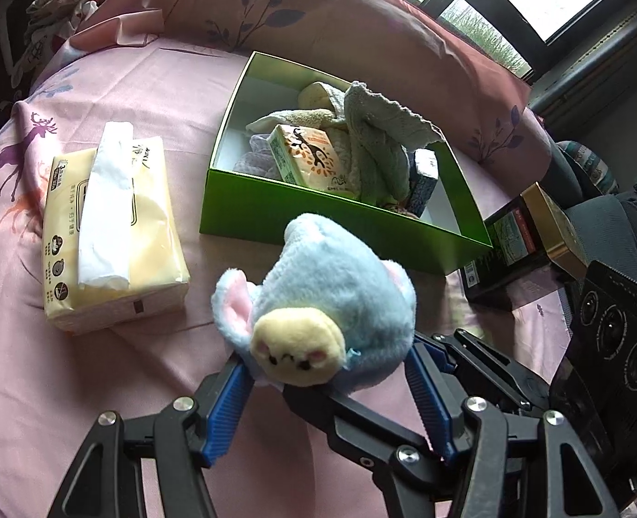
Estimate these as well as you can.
depth of the tissue pack at (109, 233) ... 11.7 centimeters
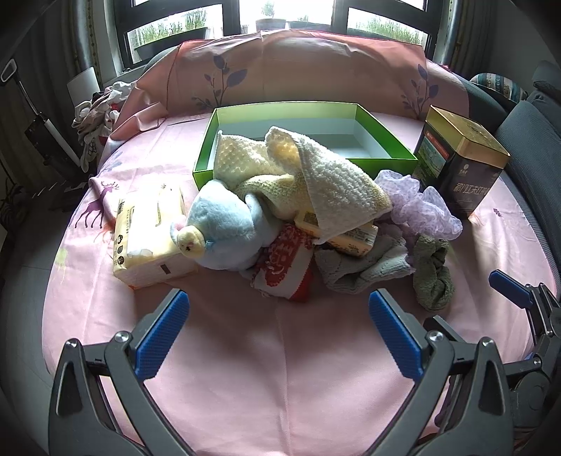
depth of the blue plush toy at (221, 232) ... 15.3 centimeters
